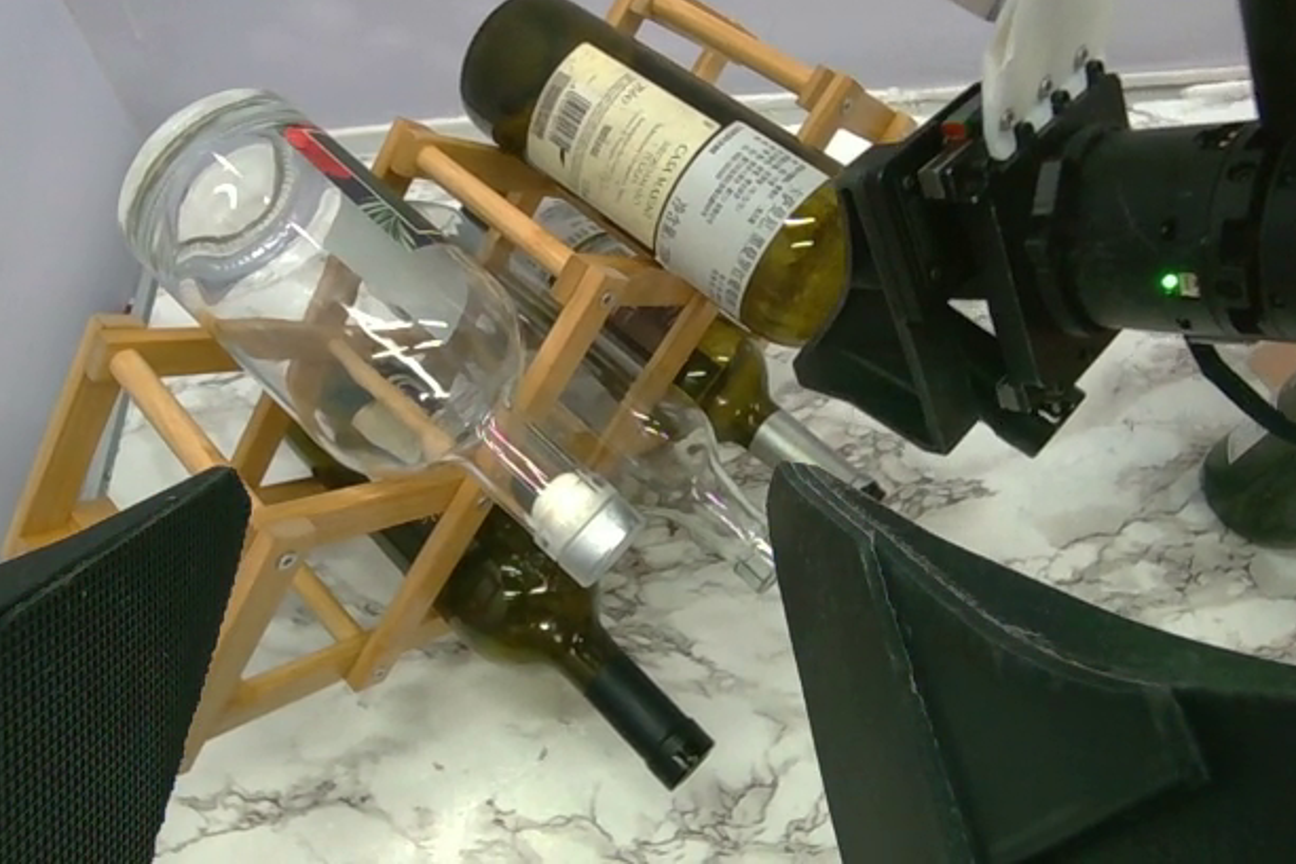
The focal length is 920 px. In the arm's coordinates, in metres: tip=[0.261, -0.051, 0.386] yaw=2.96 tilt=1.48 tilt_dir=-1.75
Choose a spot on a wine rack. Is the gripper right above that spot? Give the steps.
Wine rack: pixel (307, 516)
Where the gripper would land: (570, 833)
Error right in the picture ≈ -0.083 m
Error up in the picture ≈ 0.070 m
Picture right, in the arm's axes = (cos(yaw), sin(yaw)) = (cos(2.96), sin(2.96)) = (-0.984, 0.181)
Picture up, in the arm's axes = (-sin(yaw), cos(yaw)) = (-0.181, -0.984)
Move = error right × picture right + error up × picture up = -0.083 × (-0.984, 0.181) + 0.070 × (-0.181, -0.984) = (0.069, -0.084) m
New position = tip + move = (0.261, -0.051) + (0.069, -0.084) = (0.330, -0.135) m
Length of the move = √(0.069² + (-0.084)²) = 0.109 m
Lined up (within 0.02 m)? 0.109 ≥ 0.02, so no
